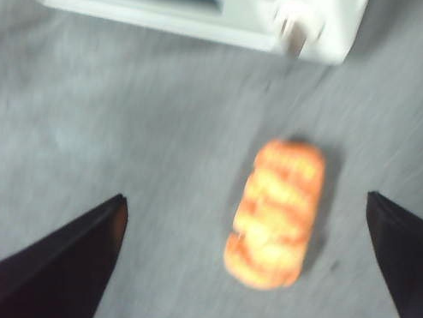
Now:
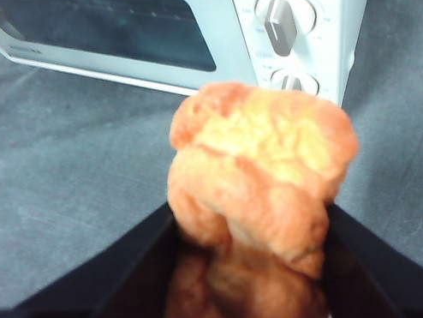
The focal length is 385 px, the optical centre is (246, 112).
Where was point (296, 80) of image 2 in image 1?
[295, 24]
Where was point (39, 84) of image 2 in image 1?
[72, 24]
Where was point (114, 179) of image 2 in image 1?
[137, 114]
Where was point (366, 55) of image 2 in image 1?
out of view
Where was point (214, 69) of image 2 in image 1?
[222, 9]
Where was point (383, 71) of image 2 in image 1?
[403, 10]
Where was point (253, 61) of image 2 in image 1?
[255, 2]
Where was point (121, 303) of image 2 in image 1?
on the gripper
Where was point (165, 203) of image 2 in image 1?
on the gripper
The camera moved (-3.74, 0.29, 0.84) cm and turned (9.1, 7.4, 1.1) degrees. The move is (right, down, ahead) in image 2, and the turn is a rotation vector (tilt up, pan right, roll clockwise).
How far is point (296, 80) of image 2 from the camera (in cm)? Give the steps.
Match in image 1: (295, 24)
Lens distortion: small
With the camera's turn undone = (295, 24) rotated by (-9.1, -7.4, -1.1) degrees = (243, 87)
Shift in x = 243 − 296 = -53 px
Pixels from centre = 243 − 246 = -3 px
Depth = (focal length × move right − pixels from centre × move ahead) ÷ shift = (385 × (-3.74) − (-3) × 0.84) ÷ (-53) = (-1439.9 − (-2.52)) ÷ (-53) = -1437.38 ÷ (-53) = 27.1 cm
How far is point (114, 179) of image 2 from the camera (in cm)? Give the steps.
Match in image 1: (137, 114)
Lens distortion: small
With the camera's turn undone = (137, 114) rotated by (-9.1, -7.4, -1.1) degrees = (79, 180)
Shift in x = 79 − 114 = -35 px
Pixels from centre = 79 − 246 = -167 px
Depth = (focal length × move right − pixels from centre × move ahead) ÷ shift = (385 × (-3.74) − (-167) × 0.84) ÷ (-35) = (-1439.9 − (-140.28)) ÷ (-35) = -1299.62 ÷ (-35) = 37.1 cm
